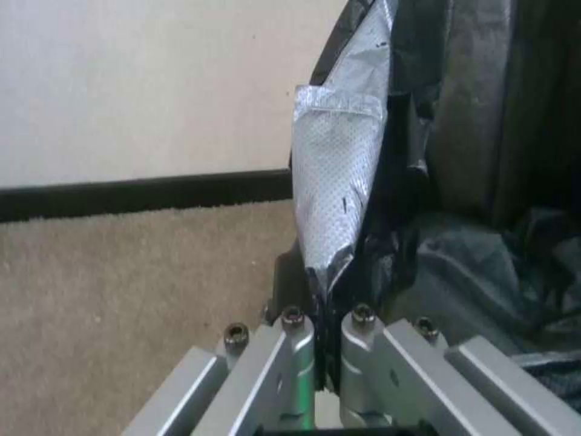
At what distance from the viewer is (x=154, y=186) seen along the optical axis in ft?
1.77

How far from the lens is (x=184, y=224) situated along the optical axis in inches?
21.39

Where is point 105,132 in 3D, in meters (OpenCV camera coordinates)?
(-0.300, -0.106, 0.475)

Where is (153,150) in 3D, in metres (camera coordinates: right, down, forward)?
(-0.236, -0.091, 0.509)

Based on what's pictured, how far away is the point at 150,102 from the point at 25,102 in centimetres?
17.0

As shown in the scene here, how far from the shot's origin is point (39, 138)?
0.46 meters

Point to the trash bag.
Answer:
(435, 152)

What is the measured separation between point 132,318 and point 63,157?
0.24 m

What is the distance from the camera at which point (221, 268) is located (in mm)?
497

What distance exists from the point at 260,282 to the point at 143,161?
261 millimetres

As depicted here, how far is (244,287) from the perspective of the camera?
0.48 metres

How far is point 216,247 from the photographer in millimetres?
520

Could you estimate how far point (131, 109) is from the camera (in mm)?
463

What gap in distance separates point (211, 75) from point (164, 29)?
0.08 m

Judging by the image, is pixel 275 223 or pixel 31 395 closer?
pixel 31 395

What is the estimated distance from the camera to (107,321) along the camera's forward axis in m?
0.43

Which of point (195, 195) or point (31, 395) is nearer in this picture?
point (31, 395)
